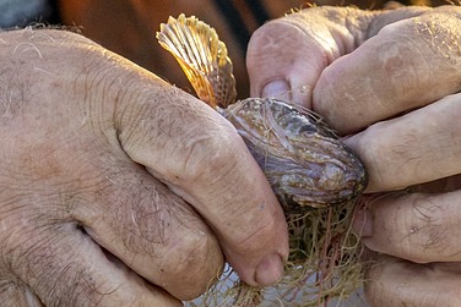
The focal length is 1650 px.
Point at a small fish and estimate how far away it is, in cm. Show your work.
Location: (267, 124)
Edge pixels: (164, 23), (348, 199)
Size in the image = √((348 - 164)² + (199 - 23)²) = 255 px
True size ≈ 6.6 cm
Depth = focal length · true size / size in the image = 1650 · 6.6 / 255 = 42.7 cm
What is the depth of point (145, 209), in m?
0.41
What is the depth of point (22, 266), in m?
0.41
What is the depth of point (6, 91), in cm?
41.4
